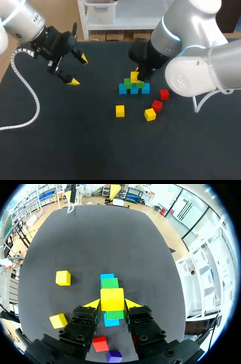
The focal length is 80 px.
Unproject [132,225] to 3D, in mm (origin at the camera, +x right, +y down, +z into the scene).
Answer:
(80, -225, 331)

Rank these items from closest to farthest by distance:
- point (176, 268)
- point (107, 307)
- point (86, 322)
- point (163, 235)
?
point (86, 322) → point (107, 307) → point (176, 268) → point (163, 235)

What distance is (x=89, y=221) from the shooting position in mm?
284

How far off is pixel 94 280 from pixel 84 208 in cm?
43.7

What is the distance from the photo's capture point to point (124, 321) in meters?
0.171

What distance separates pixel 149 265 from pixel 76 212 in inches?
17.63

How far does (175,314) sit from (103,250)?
346 millimetres

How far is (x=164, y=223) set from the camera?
228.8 cm

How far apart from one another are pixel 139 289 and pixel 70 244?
0.255 meters

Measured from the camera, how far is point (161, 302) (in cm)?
21.0

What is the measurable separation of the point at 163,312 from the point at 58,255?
37.8 centimetres

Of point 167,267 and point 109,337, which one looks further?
point 167,267

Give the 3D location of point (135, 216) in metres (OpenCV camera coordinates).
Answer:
(0.124, -0.340, 0.388)

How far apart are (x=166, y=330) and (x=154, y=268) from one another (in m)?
0.230

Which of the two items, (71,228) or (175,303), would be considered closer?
(175,303)

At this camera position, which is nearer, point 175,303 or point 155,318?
point 155,318

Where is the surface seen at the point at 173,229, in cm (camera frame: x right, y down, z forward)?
(247.7, -181.7, 236.1)

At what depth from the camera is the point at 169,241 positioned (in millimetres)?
1794

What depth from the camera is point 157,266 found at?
0.855 ft

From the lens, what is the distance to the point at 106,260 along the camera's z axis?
228 millimetres

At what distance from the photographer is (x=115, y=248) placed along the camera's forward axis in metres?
0.250

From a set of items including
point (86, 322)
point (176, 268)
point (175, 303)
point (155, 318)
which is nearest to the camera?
point (86, 322)

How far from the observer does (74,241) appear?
23.1cm
